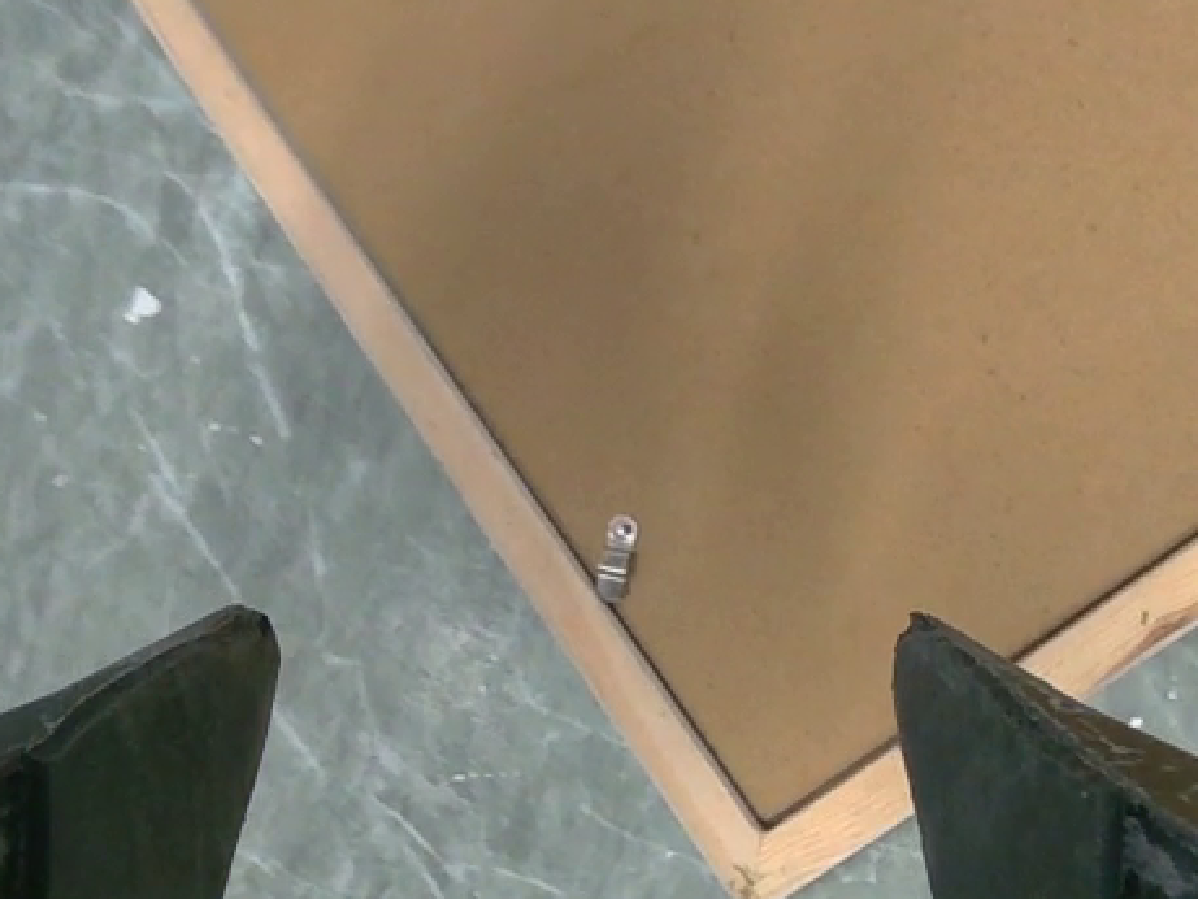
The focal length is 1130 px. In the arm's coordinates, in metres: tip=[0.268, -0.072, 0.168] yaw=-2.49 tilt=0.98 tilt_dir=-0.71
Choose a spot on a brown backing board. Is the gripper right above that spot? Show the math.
Brown backing board: at (1110, 141)
Going straight down, the gripper lands at: (767, 599)
Error right in the image ≈ 0.084 m
Error up in the image ≈ 0.112 m
Image right, in the arm's axes = (cos(yaw), sin(yaw)) = (cos(-2.49), sin(-2.49)) = (-0.795, -0.606)
Image up, in the arm's axes = (-sin(yaw), cos(yaw)) = (0.606, -0.795)
Move = error right × image right + error up × image up = 0.084 × (-0.795, -0.606) + 0.112 × (0.606, -0.795) = (0.001, -0.140) m
New position = tip + move = (0.268, -0.072) + (0.001, -0.140) = (0.269, -0.212) m
Distance to move = √(0.001² + (-0.140)²) = 0.140 m
Lined up (within 0.02 m)? 0.140 ≥ 0.02, so no
